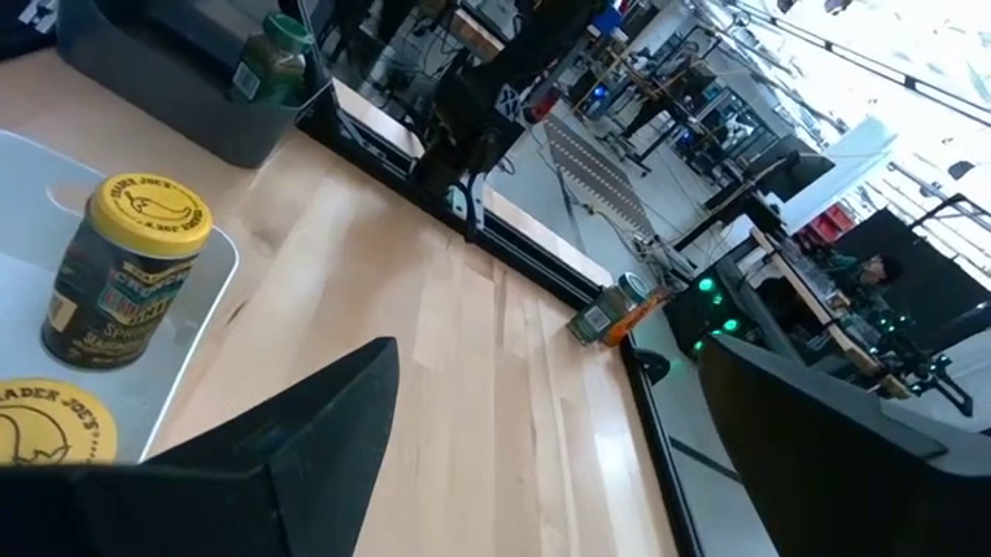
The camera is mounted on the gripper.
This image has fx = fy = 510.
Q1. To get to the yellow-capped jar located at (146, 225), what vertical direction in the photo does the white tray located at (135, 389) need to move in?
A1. Up.

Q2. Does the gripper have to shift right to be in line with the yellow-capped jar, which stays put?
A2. No.

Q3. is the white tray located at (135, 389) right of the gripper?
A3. No.

